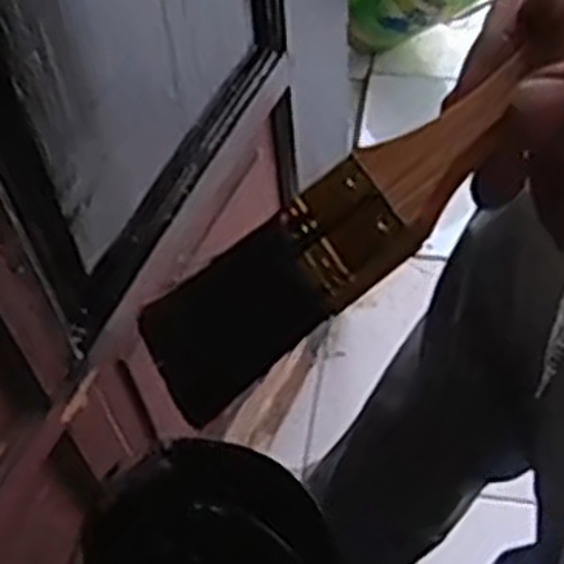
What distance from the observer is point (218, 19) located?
659mm

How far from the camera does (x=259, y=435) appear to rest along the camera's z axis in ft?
3.459

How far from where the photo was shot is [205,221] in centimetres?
73.6

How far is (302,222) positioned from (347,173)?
0.016 meters

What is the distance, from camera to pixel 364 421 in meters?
0.726

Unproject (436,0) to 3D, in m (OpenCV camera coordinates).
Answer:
(0.183, -0.332, 1.193)

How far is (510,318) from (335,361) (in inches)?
22.77

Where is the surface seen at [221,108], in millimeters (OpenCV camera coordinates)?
(-42, -121, 703)

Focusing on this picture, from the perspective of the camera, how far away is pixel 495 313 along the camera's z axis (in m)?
0.586

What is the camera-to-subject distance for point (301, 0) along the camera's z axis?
771 mm

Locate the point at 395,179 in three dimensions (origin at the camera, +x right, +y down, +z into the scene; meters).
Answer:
(0.027, -0.024, 0.240)

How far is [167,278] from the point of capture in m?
0.722

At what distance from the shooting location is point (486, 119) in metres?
0.229

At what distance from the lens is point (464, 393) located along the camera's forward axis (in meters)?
0.616
